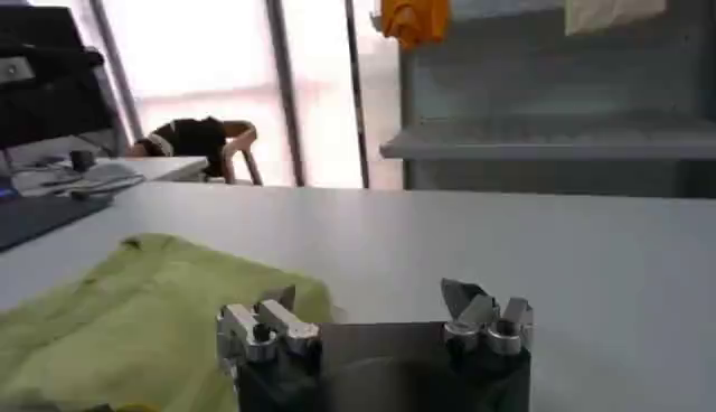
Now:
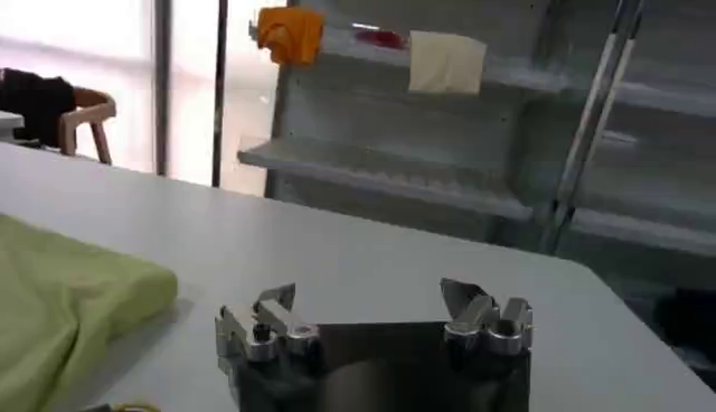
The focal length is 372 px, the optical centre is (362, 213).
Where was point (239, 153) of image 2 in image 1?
[381, 149]
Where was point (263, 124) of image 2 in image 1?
[392, 116]
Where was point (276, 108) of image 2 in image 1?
[403, 96]
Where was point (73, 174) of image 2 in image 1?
[270, 202]
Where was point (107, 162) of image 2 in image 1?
[259, 183]
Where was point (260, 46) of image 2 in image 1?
[385, 36]
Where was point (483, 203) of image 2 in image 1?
[689, 148]
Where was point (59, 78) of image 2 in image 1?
[210, 118]
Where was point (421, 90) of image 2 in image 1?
[583, 28]
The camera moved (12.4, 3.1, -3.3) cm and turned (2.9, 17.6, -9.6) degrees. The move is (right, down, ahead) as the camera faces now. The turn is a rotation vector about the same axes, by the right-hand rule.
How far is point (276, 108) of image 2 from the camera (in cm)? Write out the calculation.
Same point in image 1: (403, 96)
Lens distortion: small
Without the rotation = (403, 96) rotated by (-2.9, -17.6, 9.6) degrees = (306, 115)
Parallax in x = 306 − 276 = 30 px
Pixels from centre = 306 − 362 = -56 px
Depth = (focal length × move right − pixels from centre × move ahead) ÷ parallax = (372 × 12.4 − (-56) × (-3.3)) ÷ 30 = (4612.8 − 184.8) ÷ 30 = 4428 ÷ 30 = 147.6 cm
